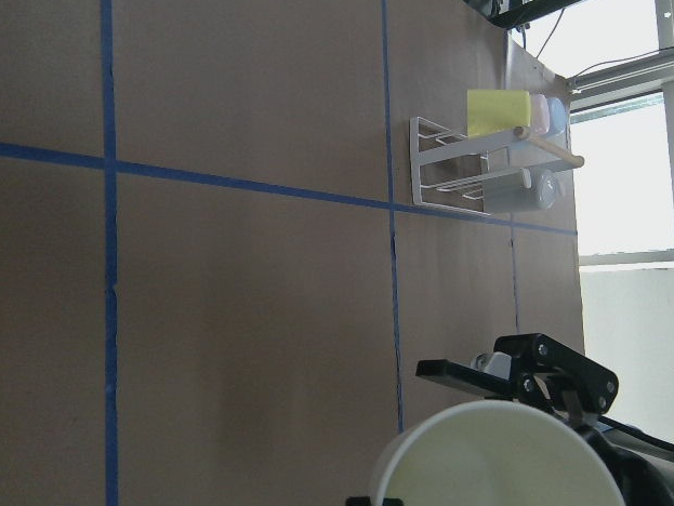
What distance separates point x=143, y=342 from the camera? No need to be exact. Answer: approx. 432 millimetres
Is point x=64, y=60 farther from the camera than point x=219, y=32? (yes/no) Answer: no
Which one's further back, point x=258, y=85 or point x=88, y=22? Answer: point x=258, y=85
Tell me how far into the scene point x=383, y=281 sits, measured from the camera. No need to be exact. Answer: approx. 685 millimetres
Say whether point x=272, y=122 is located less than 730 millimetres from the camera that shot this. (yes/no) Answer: yes
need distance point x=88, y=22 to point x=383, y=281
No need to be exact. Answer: approx. 444 millimetres
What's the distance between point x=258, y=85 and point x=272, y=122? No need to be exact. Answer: approx. 41 millimetres
